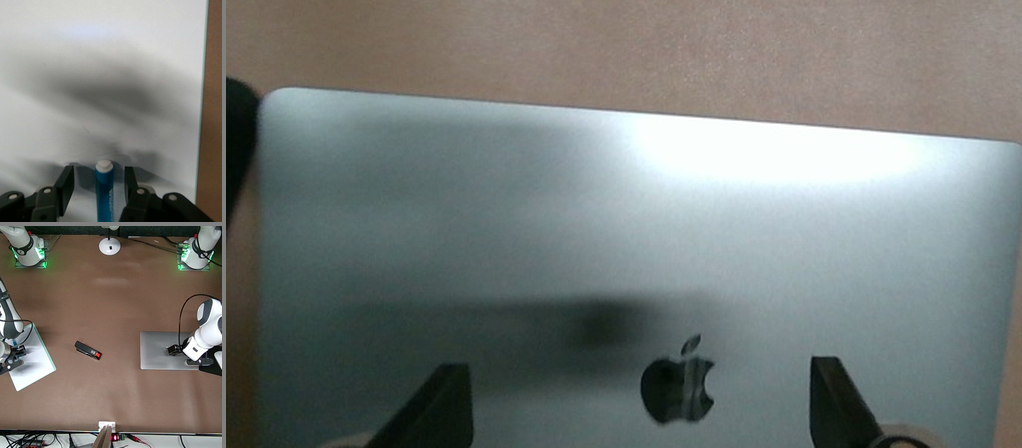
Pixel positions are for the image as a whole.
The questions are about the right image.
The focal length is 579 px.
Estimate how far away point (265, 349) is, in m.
0.20
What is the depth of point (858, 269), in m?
0.24
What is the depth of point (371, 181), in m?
0.20
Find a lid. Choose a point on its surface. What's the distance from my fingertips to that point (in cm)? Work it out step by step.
Where the fingertips would meet: at (643, 371), depth ~ 16.4 cm
Lid: at (639, 423), depth ~ 23.2 cm
Forward = object depth - fingertip depth = 23.2 - 16.4 = 6.8 cm
Right of the fingertips ~ -0.6 cm
Down from the fingertips ~ 4.7 cm
Total distance = sqrt(forward**2 + right**2 + down**2) = sqrt(6.8**2 + (-0.6)**2 + 4.7**2) = 8.3 cm
